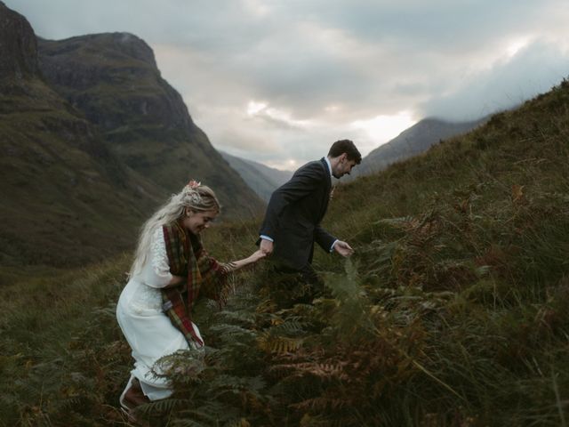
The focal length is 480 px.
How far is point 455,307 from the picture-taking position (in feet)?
10.9

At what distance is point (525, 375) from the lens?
2600mm

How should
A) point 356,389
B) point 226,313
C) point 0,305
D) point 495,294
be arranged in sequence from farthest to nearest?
point 0,305
point 226,313
point 495,294
point 356,389

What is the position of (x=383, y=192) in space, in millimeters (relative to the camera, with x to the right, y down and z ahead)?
(2025, -427, 9867)

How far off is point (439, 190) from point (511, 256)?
161 inches

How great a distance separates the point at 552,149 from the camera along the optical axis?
726 centimetres

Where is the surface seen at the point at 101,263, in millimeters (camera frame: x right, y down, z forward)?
(-5478, 1506, 14484)

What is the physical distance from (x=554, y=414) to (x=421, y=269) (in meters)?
2.39

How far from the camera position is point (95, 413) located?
159 inches

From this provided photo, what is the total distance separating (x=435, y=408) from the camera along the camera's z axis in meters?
2.75

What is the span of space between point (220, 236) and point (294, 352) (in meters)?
8.70

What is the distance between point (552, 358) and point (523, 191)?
11.0ft

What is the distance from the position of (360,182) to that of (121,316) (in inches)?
353

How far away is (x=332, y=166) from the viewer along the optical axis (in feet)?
18.0

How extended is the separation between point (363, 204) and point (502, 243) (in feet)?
18.9

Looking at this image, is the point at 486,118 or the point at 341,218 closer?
the point at 341,218

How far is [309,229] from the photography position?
5.53 meters

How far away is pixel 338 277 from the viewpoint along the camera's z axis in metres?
3.18

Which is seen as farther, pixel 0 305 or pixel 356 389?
pixel 0 305

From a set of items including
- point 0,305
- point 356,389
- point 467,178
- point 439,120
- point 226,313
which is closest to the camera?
point 356,389

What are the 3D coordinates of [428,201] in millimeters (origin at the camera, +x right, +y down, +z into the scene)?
(2127, -178, 7156)

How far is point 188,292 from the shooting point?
4.34 m

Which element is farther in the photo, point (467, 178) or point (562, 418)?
point (467, 178)
